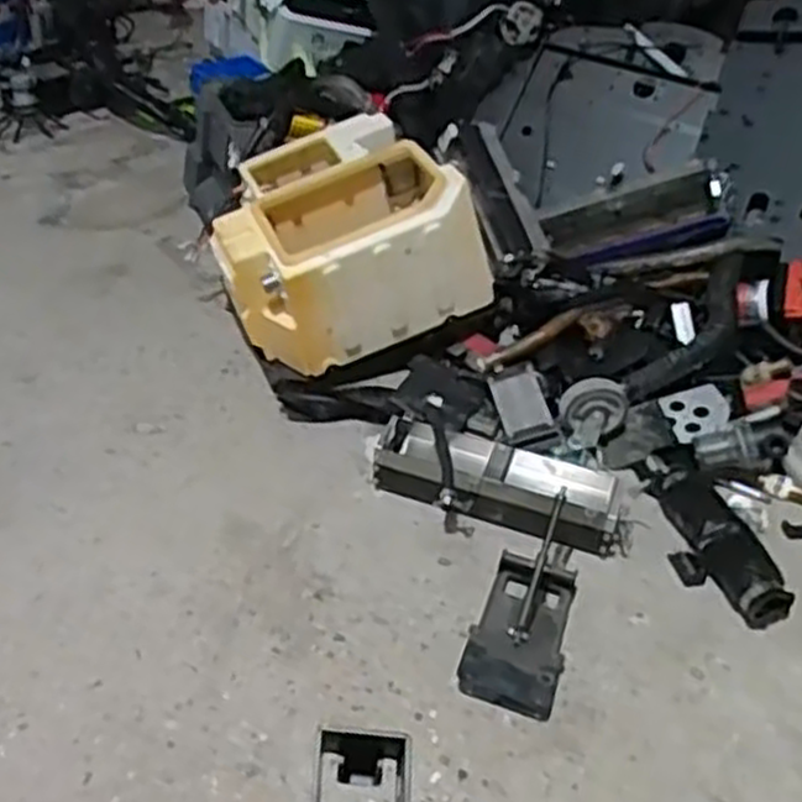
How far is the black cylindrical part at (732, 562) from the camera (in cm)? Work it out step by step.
Endpoints: (668, 484), (769, 626)
True span ≈ 23.4 cm
Span in pixels = √((769 − 668)² + (626 − 484)²) = 174 px
Focal length ≈ 920 px
Distance from the camera = focal length × true span ÷ span in pixels = 920 × 23.4 ÷ 174 = 123.7 cm
